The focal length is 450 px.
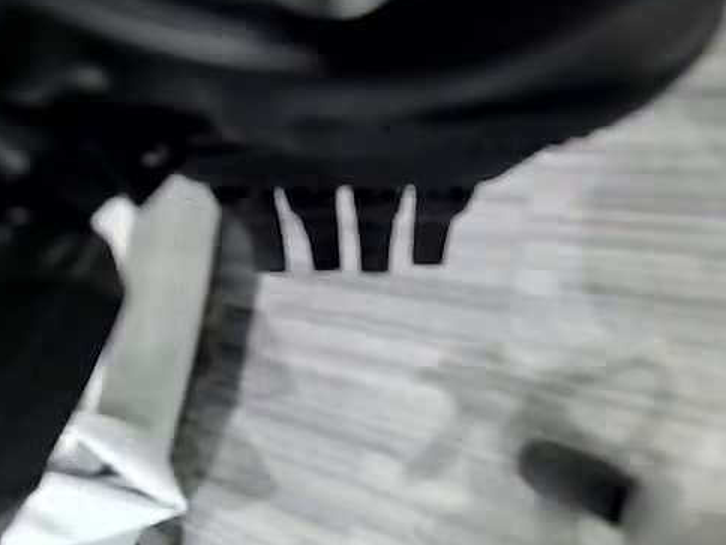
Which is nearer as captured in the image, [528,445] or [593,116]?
[593,116]

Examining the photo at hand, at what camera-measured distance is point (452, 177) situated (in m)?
0.081

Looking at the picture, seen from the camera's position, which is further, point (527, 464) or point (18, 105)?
point (527, 464)

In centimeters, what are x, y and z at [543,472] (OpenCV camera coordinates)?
(22.1, 24.5, 54.5)

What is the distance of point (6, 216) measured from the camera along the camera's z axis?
7.5 cm

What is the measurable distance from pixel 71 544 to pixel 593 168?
0.682m

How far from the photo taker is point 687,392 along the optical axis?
0.489 m

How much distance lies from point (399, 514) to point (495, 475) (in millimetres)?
152

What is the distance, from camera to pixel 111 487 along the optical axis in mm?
431

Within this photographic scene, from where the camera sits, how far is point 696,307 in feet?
1.623

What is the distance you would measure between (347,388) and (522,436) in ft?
0.835

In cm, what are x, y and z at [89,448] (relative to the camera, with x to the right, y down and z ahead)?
(-27.1, 17.4, 44.1)

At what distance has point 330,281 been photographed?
70.1 centimetres

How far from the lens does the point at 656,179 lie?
0.523 metres

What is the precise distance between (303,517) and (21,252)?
0.722 metres

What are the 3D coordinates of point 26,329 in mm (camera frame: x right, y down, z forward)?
(-60, 10, 80)

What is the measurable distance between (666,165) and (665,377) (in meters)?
0.241

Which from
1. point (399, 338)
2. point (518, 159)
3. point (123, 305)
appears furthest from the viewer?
point (399, 338)

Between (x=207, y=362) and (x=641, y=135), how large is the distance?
728mm

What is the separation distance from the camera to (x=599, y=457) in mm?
519

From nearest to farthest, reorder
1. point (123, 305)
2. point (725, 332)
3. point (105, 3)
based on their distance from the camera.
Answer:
point (105, 3), point (123, 305), point (725, 332)

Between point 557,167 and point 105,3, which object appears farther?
point 557,167

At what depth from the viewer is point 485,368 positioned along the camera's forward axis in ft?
1.928
